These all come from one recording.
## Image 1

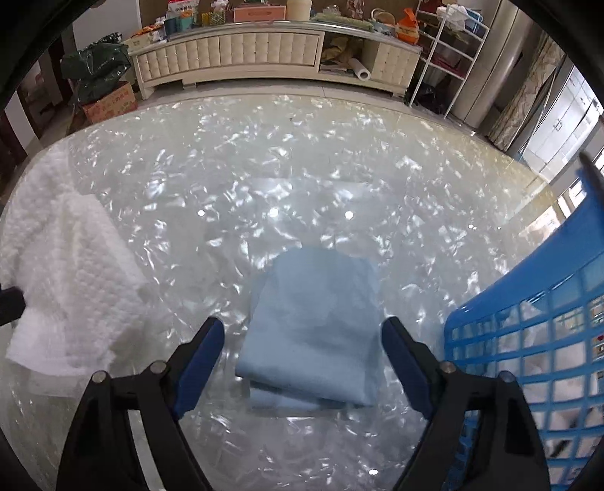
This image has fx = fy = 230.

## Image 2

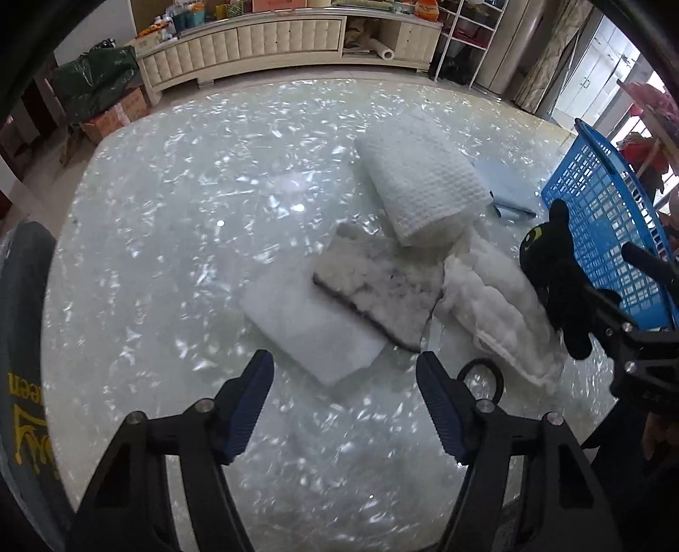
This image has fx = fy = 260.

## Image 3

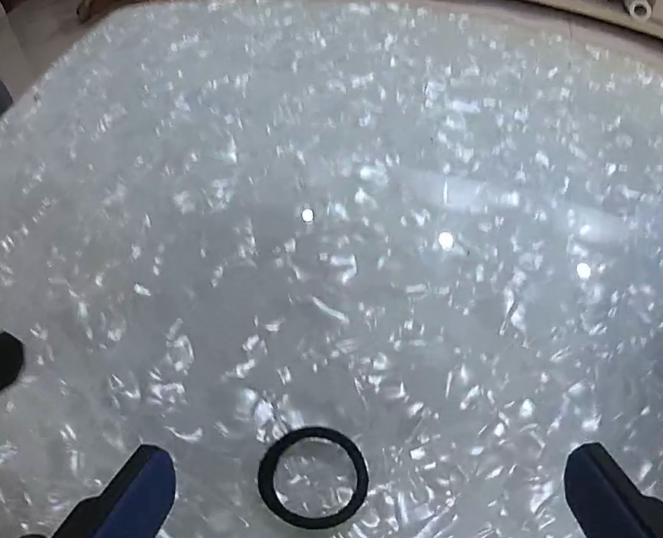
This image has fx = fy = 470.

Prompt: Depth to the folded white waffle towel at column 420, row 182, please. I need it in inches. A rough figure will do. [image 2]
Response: 8 in

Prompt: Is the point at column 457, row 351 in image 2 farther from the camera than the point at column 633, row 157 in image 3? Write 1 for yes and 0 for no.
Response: 0

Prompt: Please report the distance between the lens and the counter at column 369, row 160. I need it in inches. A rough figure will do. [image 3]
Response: 11 in

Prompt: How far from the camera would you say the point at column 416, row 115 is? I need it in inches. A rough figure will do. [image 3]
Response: 12 in

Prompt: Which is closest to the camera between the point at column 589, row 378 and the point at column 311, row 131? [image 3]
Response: The point at column 589, row 378

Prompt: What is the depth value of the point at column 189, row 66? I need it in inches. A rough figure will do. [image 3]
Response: 15 in

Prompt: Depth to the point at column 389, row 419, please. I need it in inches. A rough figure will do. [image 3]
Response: 8 in

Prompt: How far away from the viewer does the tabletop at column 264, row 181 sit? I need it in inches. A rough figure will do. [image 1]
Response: 6 in

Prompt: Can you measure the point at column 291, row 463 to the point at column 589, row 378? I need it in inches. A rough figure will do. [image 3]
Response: 6 in

